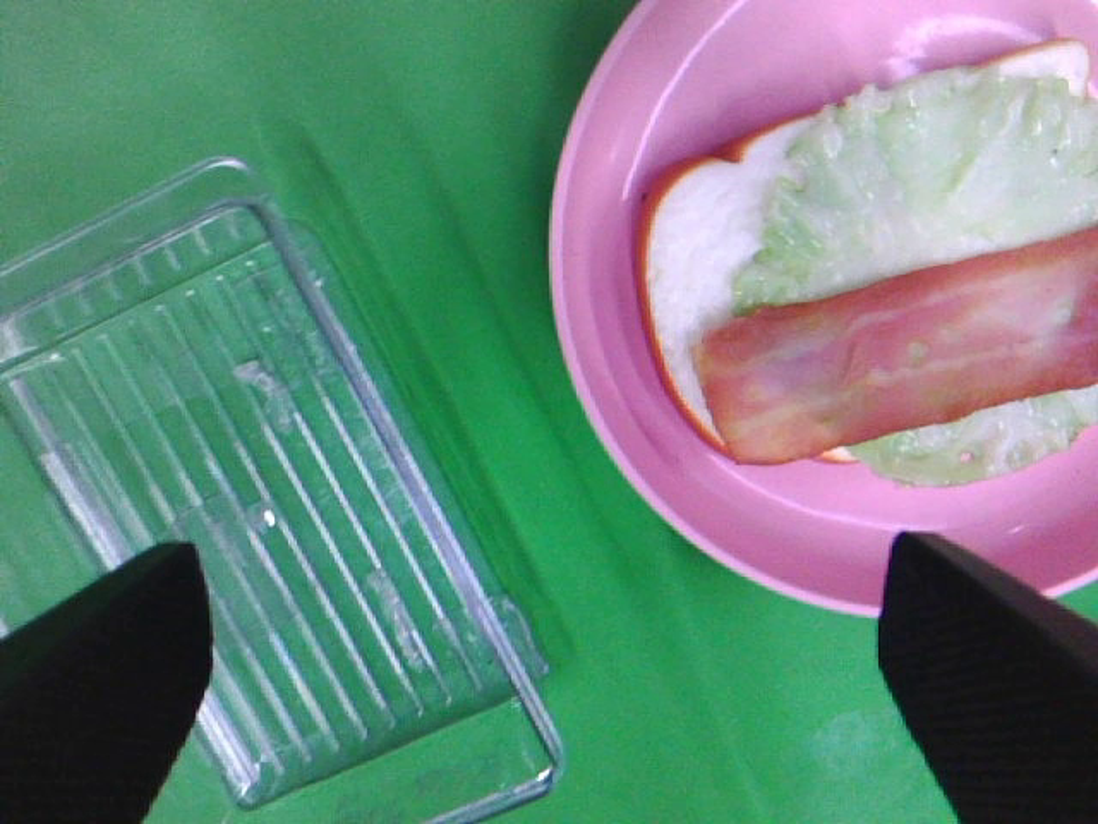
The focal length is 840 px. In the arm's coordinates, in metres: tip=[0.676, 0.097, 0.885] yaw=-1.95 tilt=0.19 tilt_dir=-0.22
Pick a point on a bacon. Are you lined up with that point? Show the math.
Bacon: at (935, 344)
Spot straight below the gripper: (551, 390)
Offset right in the picture ~ 0.106 m
Offset up in the picture ~ 0.022 m
Picture right, in the arm's axes = (cos(yaw), sin(yaw)) = (cos(-1.95), sin(-1.95)) = (-0.370, -0.929)
Picture up, in the arm's axes = (-sin(yaw), cos(yaw)) = (0.929, -0.370)
Move = offset right * picture right + offset up * picture up = 0.106 * (-0.370, -0.929) + 0.022 * (0.929, -0.370) = (-0.019, -0.107) m
Goal = tip + move = (0.676, 0.097) + (-0.019, -0.107) = (0.657, -0.010) m
Length of the move = sqrt((-0.019)**2 + (-0.107)**2) = 0.109 m
Lined up (within 0.02 m)? 0.109 >= 0.02, so no
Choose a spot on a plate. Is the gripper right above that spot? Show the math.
Plate: at (695, 72)
Spot straight below the gripper: (551, 390)
Offset right in the picture ~ 0.040 m
Offset up in the picture ~ 0.097 m
Picture right, in the arm's axes = (cos(yaw), sin(yaw)) = (cos(-1.95), sin(-1.95)) = (-0.370, -0.929)
Picture up, in the arm's axes = (-sin(yaw), cos(yaw)) = (0.929, -0.370)
Move = offset right * picture right + offset up * picture up = 0.040 * (-0.370, -0.929) + 0.097 * (0.929, -0.370) = (0.075, -0.073) m
Goal = tip + move = (0.676, 0.097) + (0.075, -0.073) = (0.751, 0.024) m
Length of the move = sqrt(0.075**2 + (-0.073)**2) = 0.105 m
Lined up (within 0.02 m)? 0.105 >= 0.02, so no
